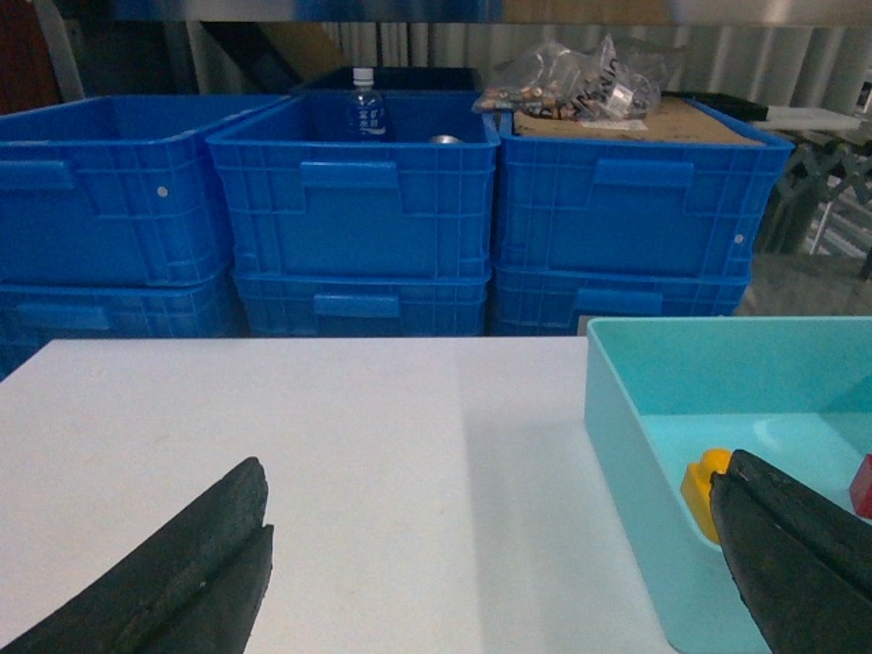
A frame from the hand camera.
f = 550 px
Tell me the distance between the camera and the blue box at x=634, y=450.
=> About 35.5 cm.
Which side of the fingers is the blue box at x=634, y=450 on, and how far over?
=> Right by 11.1 cm.
